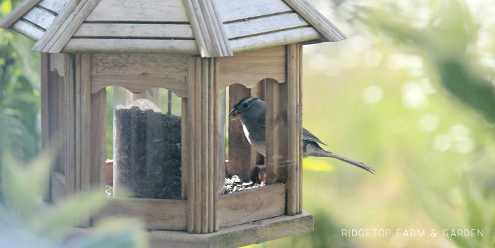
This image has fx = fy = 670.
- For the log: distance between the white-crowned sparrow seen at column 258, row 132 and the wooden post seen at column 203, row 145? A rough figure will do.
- Roughly 16 centimetres.
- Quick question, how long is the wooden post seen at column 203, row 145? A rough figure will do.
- Roughly 15 centimetres at its longest.
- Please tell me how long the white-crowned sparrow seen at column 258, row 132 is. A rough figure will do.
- I'd guess 17 centimetres.
